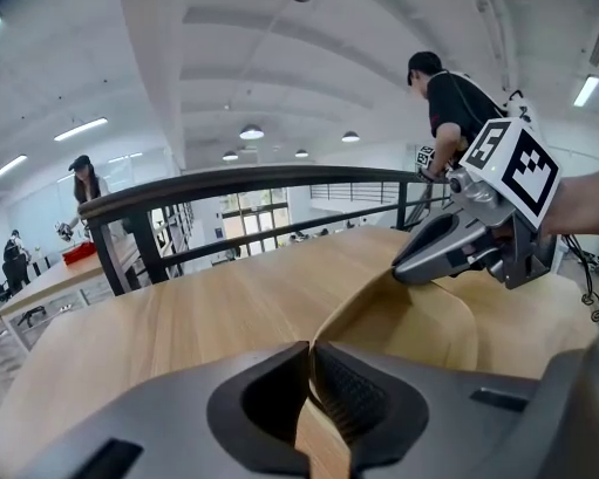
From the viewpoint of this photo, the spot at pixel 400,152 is 502.4 cm away.
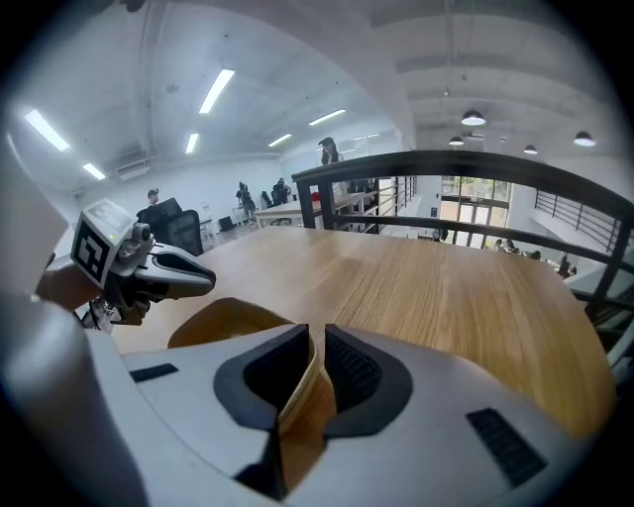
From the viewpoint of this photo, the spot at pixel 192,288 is 15.8 cm away.
